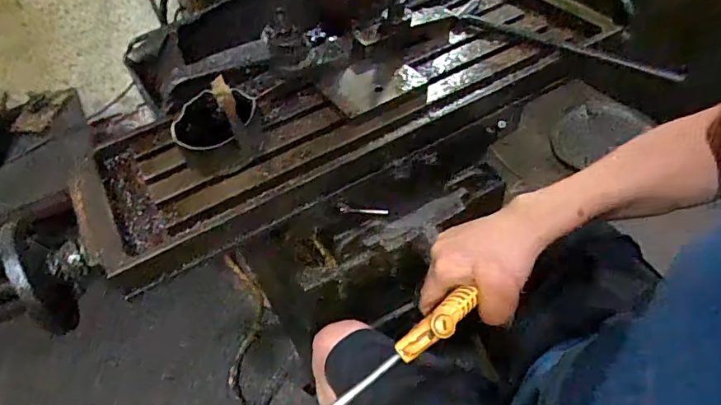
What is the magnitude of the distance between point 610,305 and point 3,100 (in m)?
1.751

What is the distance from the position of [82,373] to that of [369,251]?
1.059m

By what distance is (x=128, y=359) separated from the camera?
53.56 inches

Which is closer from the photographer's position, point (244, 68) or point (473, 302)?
point (473, 302)

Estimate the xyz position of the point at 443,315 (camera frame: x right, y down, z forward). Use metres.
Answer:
(0.066, 0.091, 0.400)

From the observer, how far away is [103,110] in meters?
1.766

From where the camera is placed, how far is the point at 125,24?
1.594 m

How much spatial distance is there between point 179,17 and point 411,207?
2.328 ft

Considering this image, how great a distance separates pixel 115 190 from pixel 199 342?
930 mm

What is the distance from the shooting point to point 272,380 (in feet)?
4.286

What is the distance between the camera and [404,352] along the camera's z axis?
39.5cm

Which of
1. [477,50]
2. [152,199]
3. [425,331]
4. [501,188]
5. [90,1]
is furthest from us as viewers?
[90,1]

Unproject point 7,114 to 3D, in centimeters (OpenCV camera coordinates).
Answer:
(-104.5, -26.0, 135.3)

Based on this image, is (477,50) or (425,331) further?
(477,50)

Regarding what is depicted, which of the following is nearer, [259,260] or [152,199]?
[152,199]

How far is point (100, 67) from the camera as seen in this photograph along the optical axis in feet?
5.461

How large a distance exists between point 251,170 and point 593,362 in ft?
1.363

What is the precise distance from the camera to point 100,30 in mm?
1577

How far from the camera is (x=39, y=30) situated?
146.3cm

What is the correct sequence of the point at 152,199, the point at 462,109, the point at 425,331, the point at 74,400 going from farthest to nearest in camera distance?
1. the point at 74,400
2. the point at 462,109
3. the point at 152,199
4. the point at 425,331

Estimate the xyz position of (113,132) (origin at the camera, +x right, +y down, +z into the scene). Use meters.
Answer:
(-0.964, -0.271, 1.814)

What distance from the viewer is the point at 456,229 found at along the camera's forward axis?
1.477 ft

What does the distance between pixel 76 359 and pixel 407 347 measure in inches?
51.48
